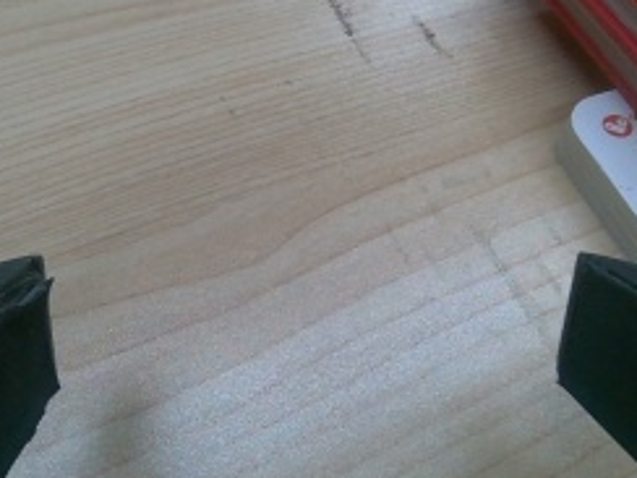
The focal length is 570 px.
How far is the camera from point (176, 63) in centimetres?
16.1

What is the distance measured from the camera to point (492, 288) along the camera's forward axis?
132 millimetres

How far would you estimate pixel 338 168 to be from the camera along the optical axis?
5.74 inches

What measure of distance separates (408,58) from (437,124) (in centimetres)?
2.5

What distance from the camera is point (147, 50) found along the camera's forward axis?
0.536 ft

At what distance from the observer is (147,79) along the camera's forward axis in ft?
0.517

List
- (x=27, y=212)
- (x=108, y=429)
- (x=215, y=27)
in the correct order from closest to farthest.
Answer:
(x=108, y=429)
(x=27, y=212)
(x=215, y=27)

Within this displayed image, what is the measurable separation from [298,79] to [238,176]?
0.037m

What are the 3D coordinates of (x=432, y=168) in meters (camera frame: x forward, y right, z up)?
(0.148, 0.028, 0.018)

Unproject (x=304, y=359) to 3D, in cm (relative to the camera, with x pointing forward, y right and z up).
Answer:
(12.1, -0.3, -2.6)

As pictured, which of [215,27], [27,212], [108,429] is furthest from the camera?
[215,27]

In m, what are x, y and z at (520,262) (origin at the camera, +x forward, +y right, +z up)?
(0.136, 0.045, -0.005)

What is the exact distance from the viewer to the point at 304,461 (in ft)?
0.364

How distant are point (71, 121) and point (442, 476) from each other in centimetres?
12.6

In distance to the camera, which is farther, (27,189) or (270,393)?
(27,189)

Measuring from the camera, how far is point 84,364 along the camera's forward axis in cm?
11.7

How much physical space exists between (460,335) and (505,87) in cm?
7.5

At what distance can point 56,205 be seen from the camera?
5.34 inches

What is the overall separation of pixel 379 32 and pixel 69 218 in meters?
0.104

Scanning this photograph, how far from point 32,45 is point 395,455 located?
152 millimetres

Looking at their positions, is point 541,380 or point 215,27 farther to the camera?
point 215,27

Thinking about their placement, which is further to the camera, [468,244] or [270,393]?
[468,244]

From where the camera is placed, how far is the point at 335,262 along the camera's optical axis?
0.435 feet
